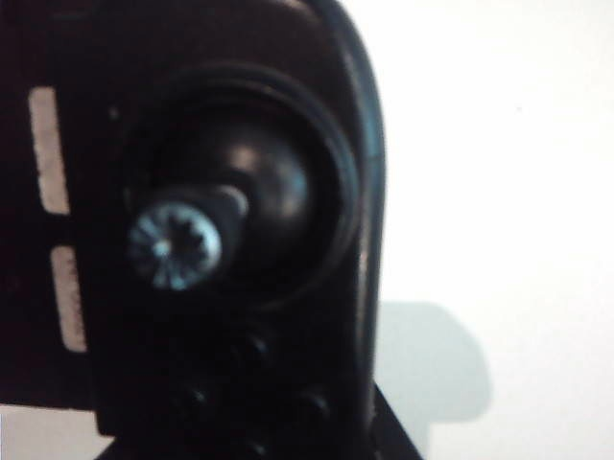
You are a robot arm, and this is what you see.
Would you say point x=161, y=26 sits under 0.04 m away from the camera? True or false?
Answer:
false
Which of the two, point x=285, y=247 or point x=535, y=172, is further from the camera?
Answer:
point x=535, y=172
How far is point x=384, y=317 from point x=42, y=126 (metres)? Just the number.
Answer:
0.081
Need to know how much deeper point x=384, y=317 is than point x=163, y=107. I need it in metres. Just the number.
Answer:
0.046
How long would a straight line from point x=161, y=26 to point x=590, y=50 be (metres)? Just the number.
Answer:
0.077
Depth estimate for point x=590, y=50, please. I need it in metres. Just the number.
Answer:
0.083
